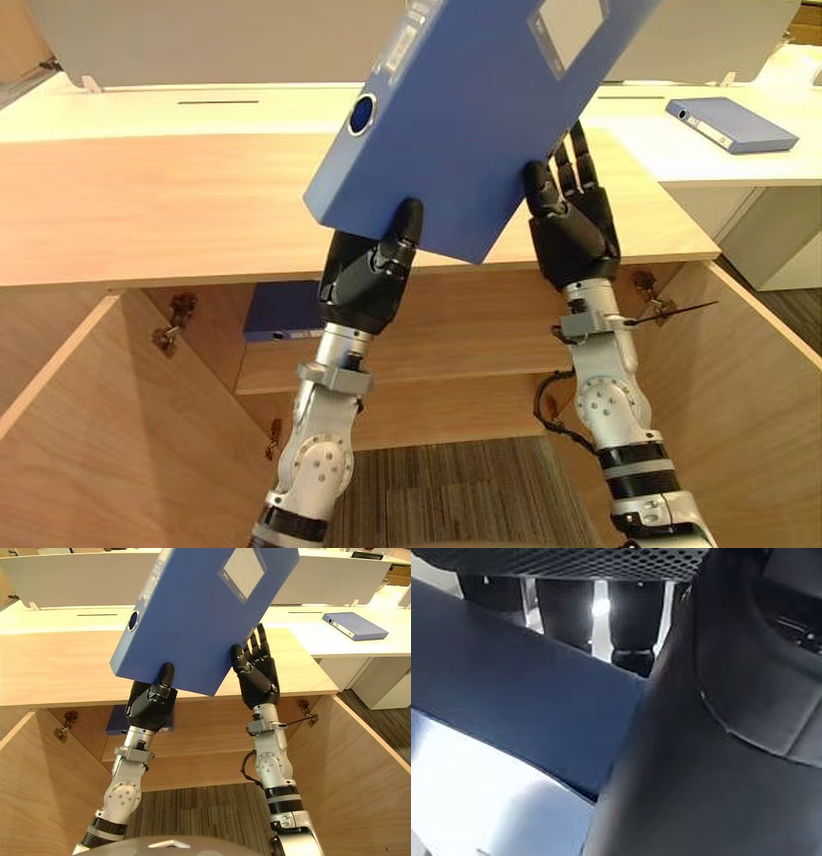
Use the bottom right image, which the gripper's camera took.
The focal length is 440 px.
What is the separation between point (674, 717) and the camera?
0.05 m

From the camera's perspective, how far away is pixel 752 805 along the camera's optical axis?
5.3 cm

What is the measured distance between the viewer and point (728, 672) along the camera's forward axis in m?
0.05

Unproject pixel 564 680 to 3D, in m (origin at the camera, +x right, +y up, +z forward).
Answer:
(-0.013, 0.005, 0.111)

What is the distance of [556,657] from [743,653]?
73 millimetres

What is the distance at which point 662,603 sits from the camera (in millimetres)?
133

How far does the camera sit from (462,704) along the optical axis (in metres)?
0.11

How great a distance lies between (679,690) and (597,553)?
42 millimetres

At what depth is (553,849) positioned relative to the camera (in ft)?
0.43

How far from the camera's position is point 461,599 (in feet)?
0.40

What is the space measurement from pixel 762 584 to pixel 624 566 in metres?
0.04

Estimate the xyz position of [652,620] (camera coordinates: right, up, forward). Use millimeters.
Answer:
(11, 25, 137)

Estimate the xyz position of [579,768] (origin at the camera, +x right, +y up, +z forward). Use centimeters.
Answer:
(-0.8, -1.5, 10.1)

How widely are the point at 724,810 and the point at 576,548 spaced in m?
0.05

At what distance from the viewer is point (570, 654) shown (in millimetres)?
115

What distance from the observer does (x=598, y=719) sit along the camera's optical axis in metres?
0.11

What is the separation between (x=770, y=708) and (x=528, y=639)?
3.18 inches
